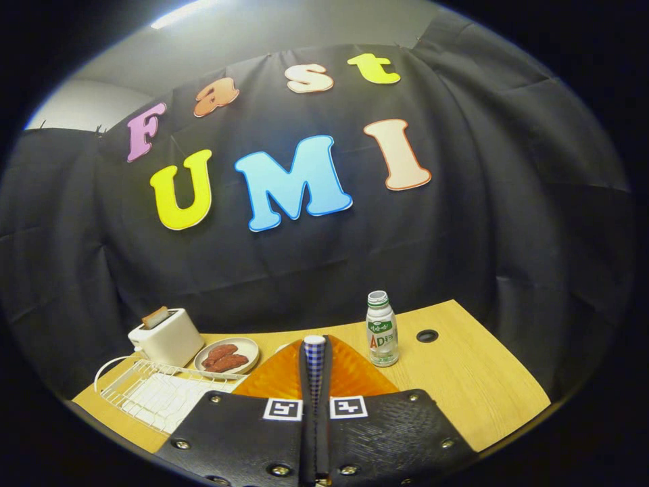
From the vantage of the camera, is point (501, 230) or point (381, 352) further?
point (501, 230)

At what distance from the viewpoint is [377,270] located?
70.7 centimetres

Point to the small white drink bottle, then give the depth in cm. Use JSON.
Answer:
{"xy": [381, 329], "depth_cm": 36.6}

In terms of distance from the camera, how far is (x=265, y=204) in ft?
2.249

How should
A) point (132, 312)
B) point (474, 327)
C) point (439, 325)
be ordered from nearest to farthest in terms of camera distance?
point (474, 327), point (439, 325), point (132, 312)

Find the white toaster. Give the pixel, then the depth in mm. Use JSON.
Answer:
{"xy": [166, 336], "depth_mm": 432}

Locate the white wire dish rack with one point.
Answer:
[149,392]

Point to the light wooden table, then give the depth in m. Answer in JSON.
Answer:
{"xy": [474, 379], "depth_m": 0.260}

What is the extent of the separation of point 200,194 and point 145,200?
288 mm

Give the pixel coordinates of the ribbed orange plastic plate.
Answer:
(352,375)

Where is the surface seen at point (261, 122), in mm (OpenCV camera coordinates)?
(-217, -493, 647)

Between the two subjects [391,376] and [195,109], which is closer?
[391,376]

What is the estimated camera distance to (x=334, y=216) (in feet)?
2.264

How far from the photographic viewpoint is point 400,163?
0.655m

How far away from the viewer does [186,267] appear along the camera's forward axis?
27.70 inches

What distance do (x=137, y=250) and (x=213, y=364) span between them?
64.2 cm

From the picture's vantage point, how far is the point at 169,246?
0.692m

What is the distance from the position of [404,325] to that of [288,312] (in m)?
0.394

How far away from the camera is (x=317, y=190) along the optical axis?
2.232ft

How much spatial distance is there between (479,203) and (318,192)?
56.1 cm

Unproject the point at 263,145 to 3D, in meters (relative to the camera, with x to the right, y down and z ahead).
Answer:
(-0.200, -0.383, 0.659)

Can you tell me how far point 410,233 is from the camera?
2.252 feet
